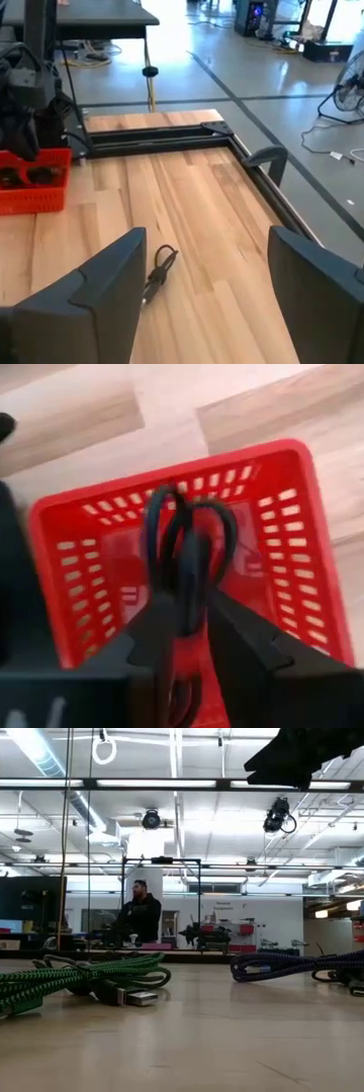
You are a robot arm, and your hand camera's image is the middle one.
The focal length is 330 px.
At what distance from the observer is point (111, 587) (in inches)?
7.33

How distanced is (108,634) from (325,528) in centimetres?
11.8

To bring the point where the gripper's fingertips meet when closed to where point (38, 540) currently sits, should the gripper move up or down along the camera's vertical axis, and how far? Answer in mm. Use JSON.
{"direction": "up", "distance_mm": 22}

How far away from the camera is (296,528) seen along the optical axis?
15.8 cm

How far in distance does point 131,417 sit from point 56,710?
17.2 centimetres

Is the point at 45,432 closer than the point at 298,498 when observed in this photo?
No

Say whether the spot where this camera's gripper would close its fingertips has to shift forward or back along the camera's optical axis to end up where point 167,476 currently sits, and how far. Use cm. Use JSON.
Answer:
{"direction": "forward", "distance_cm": 1.9}

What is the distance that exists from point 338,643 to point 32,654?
14.5 cm

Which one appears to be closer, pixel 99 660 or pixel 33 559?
pixel 99 660

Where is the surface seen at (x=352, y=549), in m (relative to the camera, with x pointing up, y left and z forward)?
(-0.002, -0.094, 0.186)

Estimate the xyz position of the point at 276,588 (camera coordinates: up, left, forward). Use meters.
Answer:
(-0.023, -0.050, 0.179)

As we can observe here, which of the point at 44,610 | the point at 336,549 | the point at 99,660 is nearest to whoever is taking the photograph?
the point at 99,660

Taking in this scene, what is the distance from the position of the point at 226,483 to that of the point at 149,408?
6.8cm

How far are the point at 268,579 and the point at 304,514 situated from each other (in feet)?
0.193

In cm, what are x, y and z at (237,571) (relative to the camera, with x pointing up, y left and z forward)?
(-1.4, -3.0, 18.6)

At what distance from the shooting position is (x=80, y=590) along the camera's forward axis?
0.156 meters

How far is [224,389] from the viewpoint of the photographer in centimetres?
18.1

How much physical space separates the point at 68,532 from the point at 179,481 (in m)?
0.057

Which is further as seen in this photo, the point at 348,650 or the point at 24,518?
the point at 24,518

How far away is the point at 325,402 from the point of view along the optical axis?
18.1 centimetres

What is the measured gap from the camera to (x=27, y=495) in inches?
7.21

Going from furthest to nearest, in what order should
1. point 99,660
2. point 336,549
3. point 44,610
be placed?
point 336,549 → point 44,610 → point 99,660

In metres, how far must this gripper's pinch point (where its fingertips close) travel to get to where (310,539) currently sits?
0.059

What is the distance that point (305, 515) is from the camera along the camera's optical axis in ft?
0.444

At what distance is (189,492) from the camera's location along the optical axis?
145mm

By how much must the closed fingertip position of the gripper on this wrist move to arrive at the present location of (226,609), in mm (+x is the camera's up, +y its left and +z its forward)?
(3, -8, -20)

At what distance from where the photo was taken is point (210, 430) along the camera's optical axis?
182 millimetres
